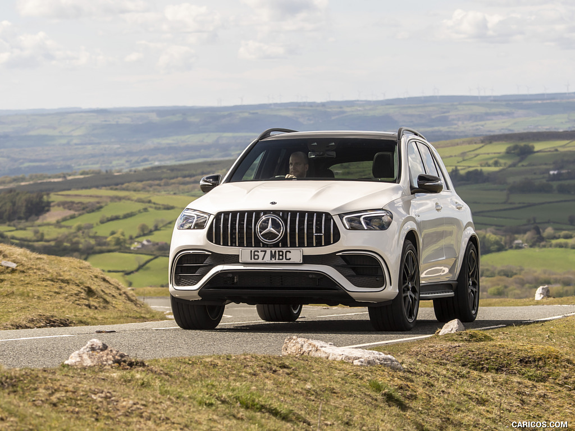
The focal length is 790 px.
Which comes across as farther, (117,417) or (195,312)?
(195,312)

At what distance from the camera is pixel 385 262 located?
866 cm

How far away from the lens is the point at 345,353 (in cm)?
657

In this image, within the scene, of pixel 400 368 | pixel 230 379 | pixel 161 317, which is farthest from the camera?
pixel 161 317

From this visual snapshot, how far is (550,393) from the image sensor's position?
6.94 meters

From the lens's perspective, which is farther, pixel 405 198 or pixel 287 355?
pixel 405 198

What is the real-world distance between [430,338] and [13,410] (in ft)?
19.1

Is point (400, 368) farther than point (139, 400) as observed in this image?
Yes

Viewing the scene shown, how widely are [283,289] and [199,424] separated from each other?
4.62 metres

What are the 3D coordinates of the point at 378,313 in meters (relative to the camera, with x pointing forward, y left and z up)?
(9.29, -1.07, -1.16)

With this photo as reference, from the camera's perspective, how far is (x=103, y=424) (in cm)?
385

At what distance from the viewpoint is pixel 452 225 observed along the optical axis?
11.3 m

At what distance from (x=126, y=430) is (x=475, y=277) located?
9.23 meters

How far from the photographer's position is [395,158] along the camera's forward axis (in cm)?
1027

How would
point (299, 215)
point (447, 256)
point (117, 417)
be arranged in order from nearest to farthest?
point (117, 417) → point (299, 215) → point (447, 256)

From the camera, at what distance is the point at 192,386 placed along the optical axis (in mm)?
4980

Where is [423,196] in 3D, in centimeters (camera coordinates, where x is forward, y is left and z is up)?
(1028, -177, 25)

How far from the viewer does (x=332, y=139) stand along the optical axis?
35.3 ft

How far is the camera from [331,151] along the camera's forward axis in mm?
10664

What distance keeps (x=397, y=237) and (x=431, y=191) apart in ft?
4.45

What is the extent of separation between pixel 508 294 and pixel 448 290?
6939 centimetres

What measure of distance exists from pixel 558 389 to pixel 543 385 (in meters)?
0.14

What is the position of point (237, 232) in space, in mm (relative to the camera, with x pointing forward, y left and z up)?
(8789, 554, -191)
